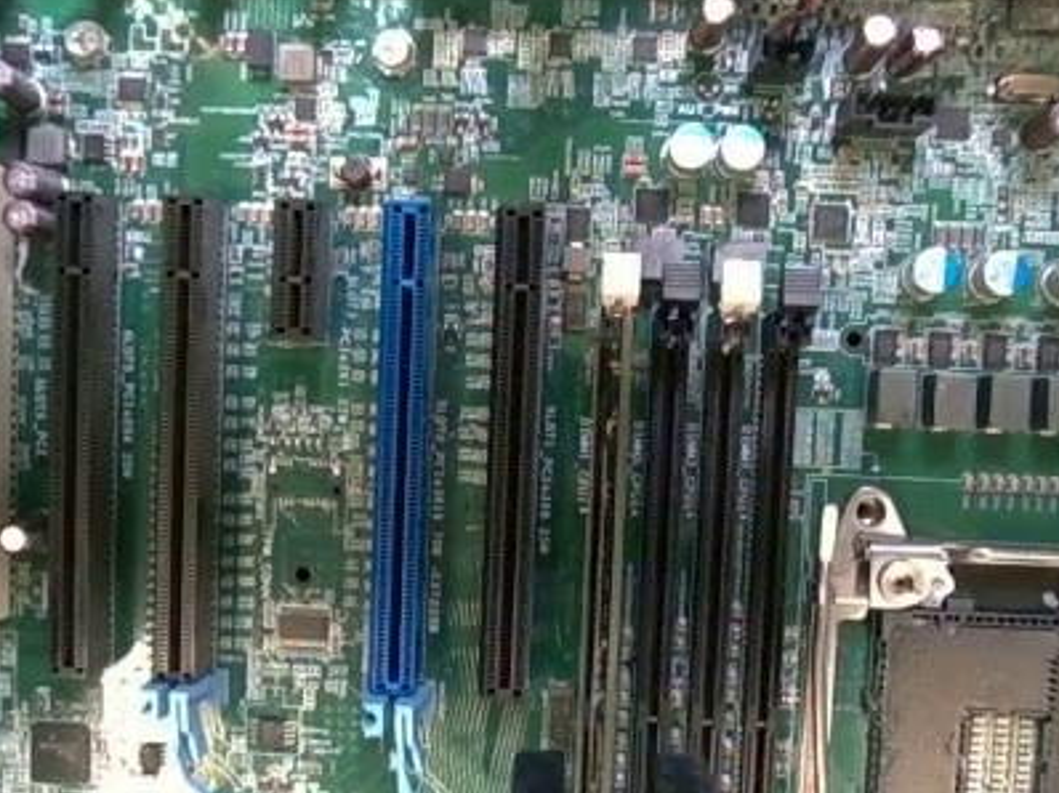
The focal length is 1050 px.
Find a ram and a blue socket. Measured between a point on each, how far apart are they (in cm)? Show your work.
Ram: at (610, 610), depth ~ 19.7 cm
Blue socket: at (395, 453), depth ~ 19.3 cm
Gap in the image plane ~ 5.0 cm
Depth gap = 19.7 - 19.3 = 0.4 cm
Distance = sqrt(gap in the image plane**2 + depth gap**2) = sqrt(5.0**2 + 0.4**2) = 5.0 cm
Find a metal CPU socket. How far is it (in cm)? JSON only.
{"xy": [1009, 727], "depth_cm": 19.8}
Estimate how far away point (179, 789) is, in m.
0.20
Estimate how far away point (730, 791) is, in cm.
19.9
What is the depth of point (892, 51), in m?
0.19
